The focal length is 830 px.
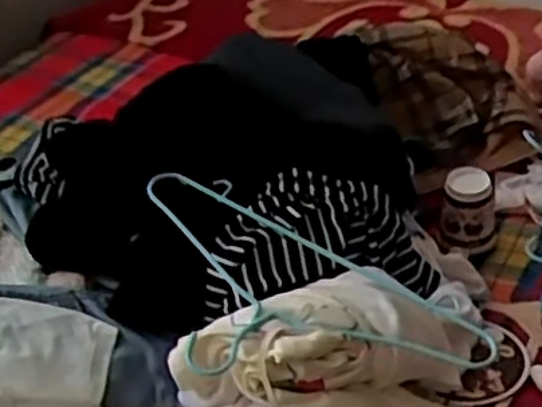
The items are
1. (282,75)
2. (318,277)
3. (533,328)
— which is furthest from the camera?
(282,75)

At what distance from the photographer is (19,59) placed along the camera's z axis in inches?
64.91

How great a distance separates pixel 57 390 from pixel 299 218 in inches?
12.66

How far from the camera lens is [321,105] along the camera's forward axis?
1266 mm

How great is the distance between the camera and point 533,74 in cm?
141.1

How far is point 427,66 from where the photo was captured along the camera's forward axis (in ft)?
4.61

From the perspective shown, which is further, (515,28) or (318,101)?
(515,28)

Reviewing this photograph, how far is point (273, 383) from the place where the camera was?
84.1cm

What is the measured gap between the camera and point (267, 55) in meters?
1.25

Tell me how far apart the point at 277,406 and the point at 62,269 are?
13.57 inches

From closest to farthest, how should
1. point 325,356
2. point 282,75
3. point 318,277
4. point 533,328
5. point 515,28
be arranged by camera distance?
point 325,356 < point 318,277 < point 533,328 < point 282,75 < point 515,28

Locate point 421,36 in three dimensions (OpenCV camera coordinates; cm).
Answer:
(26.5, -29.2, 144.8)

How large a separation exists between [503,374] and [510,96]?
57.6 centimetres

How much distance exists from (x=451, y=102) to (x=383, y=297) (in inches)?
22.82

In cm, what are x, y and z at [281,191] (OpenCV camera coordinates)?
(1.2, -1.4, 96.4)

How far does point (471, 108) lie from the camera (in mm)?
1380

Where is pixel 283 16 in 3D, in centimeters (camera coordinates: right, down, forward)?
(2.8, -40.9, 182.8)

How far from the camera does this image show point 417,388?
96.4 cm

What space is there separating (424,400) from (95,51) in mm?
1063

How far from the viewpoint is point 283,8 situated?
6.055ft

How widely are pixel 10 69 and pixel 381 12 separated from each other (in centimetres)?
76.8

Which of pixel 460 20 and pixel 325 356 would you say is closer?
pixel 325 356

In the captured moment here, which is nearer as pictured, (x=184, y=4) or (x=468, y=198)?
(x=468, y=198)
